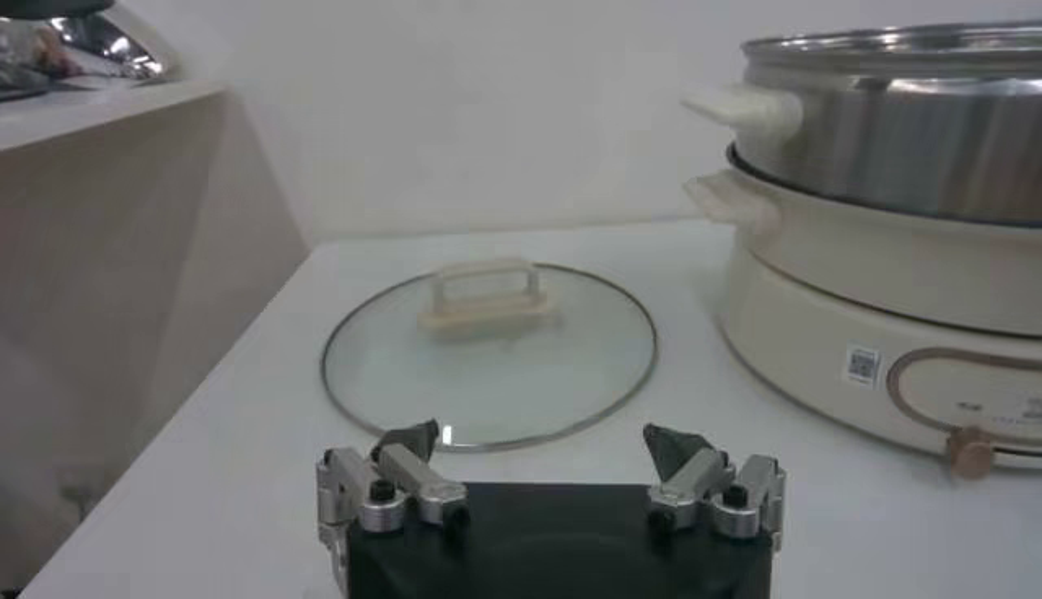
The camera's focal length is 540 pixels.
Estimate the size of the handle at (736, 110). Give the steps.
True size ≈ 7.5 cm
Edges: (682, 100), (801, 122)
Size in pixels = √((801 − 682)² + (122 − 100)²) = 121 px
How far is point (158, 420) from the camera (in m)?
0.818
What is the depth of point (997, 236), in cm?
24.1
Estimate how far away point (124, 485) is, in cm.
33.1
